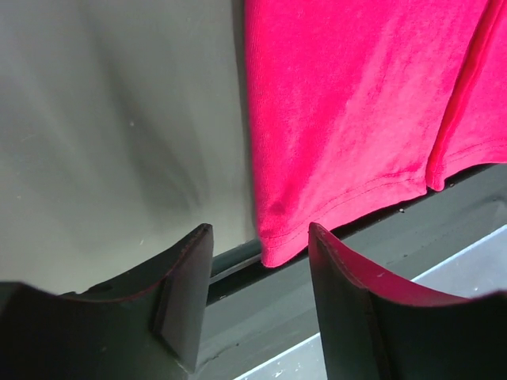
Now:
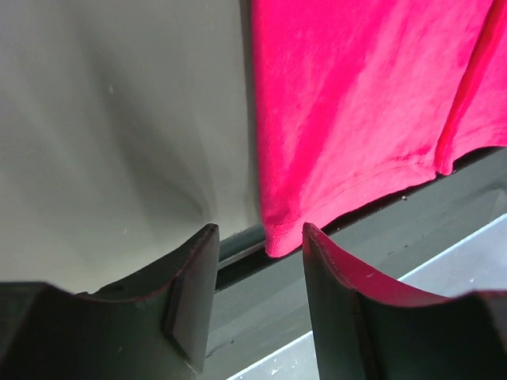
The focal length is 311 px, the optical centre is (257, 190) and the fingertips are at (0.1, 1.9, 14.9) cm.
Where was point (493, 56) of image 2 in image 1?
[478, 81]
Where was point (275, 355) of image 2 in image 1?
[278, 358]
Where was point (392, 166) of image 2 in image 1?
[383, 182]
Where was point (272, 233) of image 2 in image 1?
[267, 245]
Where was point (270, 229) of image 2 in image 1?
[265, 242]
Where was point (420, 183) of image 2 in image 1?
[411, 198]
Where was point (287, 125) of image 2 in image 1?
[280, 148]
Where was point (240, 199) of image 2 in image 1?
[237, 214]
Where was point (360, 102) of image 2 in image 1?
[349, 125]
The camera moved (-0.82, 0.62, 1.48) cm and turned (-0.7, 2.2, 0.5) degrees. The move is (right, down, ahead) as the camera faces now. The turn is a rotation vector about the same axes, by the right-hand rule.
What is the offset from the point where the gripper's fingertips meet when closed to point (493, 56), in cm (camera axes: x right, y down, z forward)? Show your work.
In image 1: (478, 81)
Lens distortion: small
With the camera's turn undone = (478, 81) rotated by (0.7, -2.2, -0.5) degrees = (460, 78)
Parallax in x = 460 − 493 = -33 px
Pixels from centre = 460 − 257 = 203 px
Depth = (focal length × move right − pixels from centre × move ahead) / parallax = (311 × (-0.82) − 203 × 1.48) / (-33) = (-255.02 − 300.44) / (-33) = -555.46 / (-33) = 16.8 cm
Right of the camera ≈ 12.9 cm
Down from the camera ≈ -7.4 cm
From the fingertips = (right, down, depth) − fingertips = (12.9, -7.4, 16.8) − (0.1, 1.9, 14.9) = (12.8, -9.3, 1.9) cm
Is that point where the fingertips would close? no
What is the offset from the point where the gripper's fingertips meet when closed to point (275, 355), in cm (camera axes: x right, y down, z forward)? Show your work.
In image 1: (278, 358)
Lens distortion: small
With the camera's turn undone = (278, 358) rotated by (0.7, -2.2, -0.5) degrees = (267, 353)
Parallax in x = 267 − 275 = -8 px, too small to triangulate
Depth by eye ≈ 28.3 cm
Right of the camera ≈ 1.6 cm
Down from the camera ≈ 15.2 cm
From the fingertips = (right, down, depth) − fingertips = (1.6, 15.2, 28.3) − (0.1, 1.9, 14.9) = (1.5, 13.3, 13.4) cm
Is that point where the fingertips would close? no
